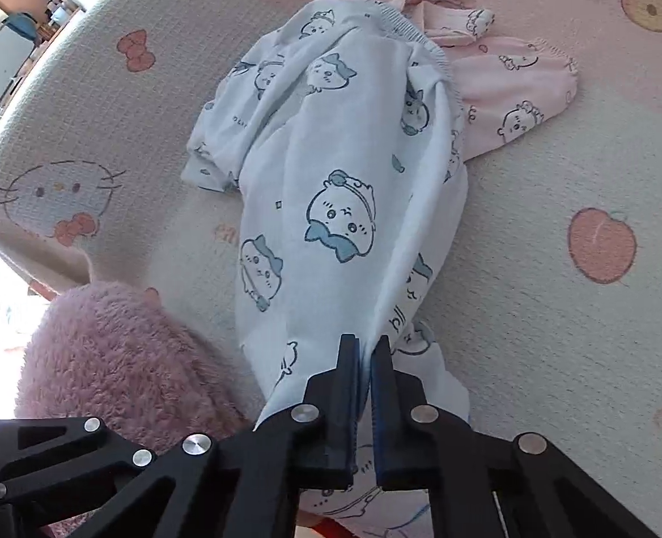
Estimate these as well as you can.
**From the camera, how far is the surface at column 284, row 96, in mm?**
Close to 211 mm.

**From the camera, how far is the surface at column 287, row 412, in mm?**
Close to 82 mm.

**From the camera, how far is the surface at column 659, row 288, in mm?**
Close to 148 mm.

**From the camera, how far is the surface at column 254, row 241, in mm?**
Close to 190 mm.

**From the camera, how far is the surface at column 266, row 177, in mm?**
Close to 187 mm.

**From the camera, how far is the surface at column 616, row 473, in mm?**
Close to 126 mm.

